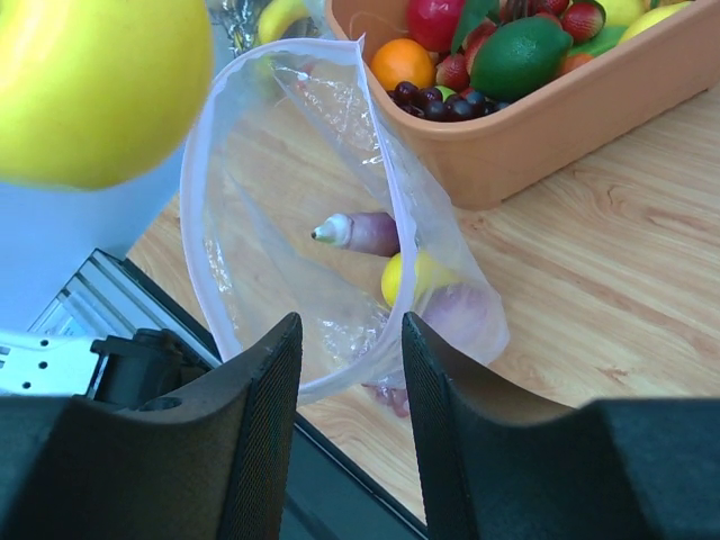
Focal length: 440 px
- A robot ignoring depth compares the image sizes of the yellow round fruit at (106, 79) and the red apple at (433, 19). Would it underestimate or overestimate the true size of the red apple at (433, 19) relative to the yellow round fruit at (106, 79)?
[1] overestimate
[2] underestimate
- 2
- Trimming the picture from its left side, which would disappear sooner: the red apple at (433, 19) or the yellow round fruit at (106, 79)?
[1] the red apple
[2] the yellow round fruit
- 2
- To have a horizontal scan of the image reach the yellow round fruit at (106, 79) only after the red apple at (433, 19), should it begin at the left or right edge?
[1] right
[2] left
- 1
